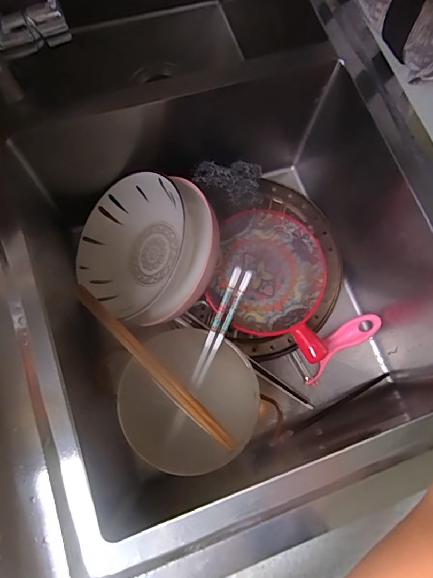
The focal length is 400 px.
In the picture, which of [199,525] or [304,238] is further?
[304,238]

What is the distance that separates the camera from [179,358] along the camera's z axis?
1.468ft

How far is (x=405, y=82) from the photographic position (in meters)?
0.429

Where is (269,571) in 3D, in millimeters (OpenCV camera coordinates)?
(38, 205, 291)

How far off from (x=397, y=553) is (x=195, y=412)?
265 millimetres

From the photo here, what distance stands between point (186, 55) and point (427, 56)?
1.504 ft

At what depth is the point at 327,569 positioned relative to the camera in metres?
0.295

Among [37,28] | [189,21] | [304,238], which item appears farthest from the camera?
[189,21]

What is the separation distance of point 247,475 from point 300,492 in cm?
13.2

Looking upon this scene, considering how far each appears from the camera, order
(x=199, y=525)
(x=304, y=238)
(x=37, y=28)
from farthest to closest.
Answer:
(x=304, y=238) → (x=37, y=28) → (x=199, y=525)

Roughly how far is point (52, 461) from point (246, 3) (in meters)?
0.691

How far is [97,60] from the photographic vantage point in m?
0.643

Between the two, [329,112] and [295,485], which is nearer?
[295,485]

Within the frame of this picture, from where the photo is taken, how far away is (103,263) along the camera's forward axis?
0.516 m

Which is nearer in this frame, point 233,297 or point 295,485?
point 295,485

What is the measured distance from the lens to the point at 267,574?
290 mm

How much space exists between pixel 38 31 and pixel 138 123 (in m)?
0.134

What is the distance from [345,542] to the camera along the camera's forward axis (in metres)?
0.298

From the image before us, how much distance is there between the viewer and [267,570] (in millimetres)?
291

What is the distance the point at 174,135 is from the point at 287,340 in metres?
0.299

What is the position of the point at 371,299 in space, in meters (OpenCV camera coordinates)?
(0.205, 0.014, 0.527)

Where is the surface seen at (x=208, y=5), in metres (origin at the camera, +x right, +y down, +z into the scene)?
(-0.013, -0.487, 0.688)

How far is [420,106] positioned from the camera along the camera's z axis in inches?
16.61
